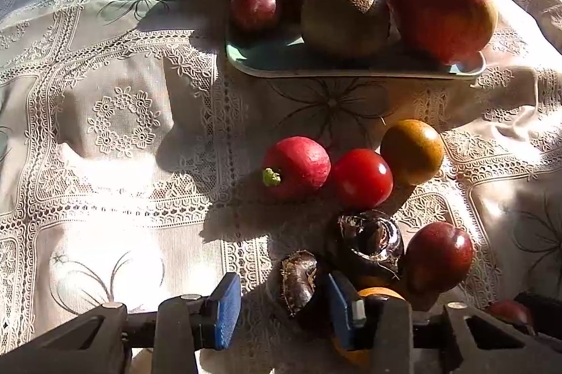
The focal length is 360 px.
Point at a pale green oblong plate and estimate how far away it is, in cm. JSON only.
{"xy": [269, 59], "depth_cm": 22.3}
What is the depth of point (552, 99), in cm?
23.7
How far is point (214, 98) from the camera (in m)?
0.214
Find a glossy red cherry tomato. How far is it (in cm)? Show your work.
Location: (361, 177)
Edge pixels: (343, 155), (380, 204)
Size in the image = sqrt((380 - 343)**2 + (204 - 155)**2) = 61 px
Real size ~ 3.3 cm
Depth = focal length * real size / size in the image = 360 * 3.3 / 61 = 19.5 cm
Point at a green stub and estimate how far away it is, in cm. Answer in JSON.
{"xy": [271, 178], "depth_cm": 18.1}
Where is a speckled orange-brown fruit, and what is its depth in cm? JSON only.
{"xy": [412, 151], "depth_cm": 18.8}
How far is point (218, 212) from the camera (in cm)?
19.7
